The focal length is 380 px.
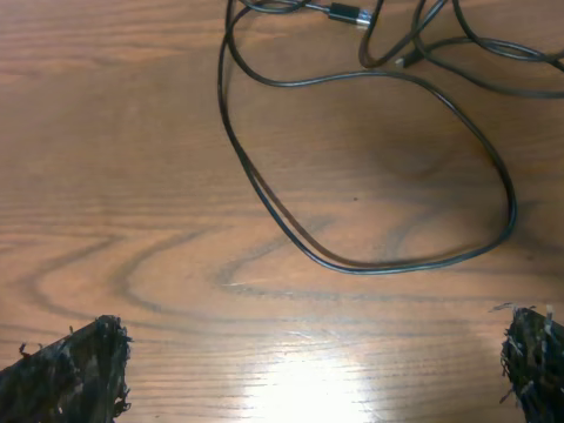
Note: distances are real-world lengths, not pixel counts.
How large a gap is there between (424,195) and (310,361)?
15.9 cm

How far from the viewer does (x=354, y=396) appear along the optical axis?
28.4 cm

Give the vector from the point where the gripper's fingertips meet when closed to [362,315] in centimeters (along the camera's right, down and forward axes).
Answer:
(5.7, 4.7, 19.9)

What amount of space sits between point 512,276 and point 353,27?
0.253 m

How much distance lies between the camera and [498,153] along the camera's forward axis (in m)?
0.293

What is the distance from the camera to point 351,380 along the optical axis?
0.940 ft

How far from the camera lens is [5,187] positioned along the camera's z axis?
400 mm

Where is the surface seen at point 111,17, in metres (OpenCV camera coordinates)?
(-0.180, -0.206, 0.414)

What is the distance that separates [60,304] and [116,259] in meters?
0.067

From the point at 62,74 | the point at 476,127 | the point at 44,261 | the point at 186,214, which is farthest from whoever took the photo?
the point at 62,74

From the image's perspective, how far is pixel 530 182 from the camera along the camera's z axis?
0.929 feet

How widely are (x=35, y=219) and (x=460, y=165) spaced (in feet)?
1.292

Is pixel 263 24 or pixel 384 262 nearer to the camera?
pixel 384 262

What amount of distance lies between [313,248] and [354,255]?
0.034 meters

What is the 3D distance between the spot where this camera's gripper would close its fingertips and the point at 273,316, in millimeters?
221

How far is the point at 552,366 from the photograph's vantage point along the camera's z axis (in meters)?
0.068

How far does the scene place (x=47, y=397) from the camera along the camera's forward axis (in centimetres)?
7.3

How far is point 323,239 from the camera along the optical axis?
0.313m

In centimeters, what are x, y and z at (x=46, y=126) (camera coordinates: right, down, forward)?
(-24.0, -8.7, 40.3)

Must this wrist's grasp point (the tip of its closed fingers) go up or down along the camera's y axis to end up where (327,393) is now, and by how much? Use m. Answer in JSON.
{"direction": "down", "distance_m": 0.104}

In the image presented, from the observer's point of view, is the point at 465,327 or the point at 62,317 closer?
the point at 465,327

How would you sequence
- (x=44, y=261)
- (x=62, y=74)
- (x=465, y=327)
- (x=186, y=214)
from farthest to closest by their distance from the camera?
(x=62, y=74), (x=44, y=261), (x=186, y=214), (x=465, y=327)

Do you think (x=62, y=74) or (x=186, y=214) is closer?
(x=186, y=214)

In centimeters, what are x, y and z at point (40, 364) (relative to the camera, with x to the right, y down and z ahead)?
(-4.6, 2.9, 7.5)

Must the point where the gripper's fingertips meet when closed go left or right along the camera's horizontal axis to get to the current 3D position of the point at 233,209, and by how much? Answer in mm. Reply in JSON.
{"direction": "left", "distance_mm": 48}

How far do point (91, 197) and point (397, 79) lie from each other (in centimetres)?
30.3

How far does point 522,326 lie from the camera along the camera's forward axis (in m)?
0.080
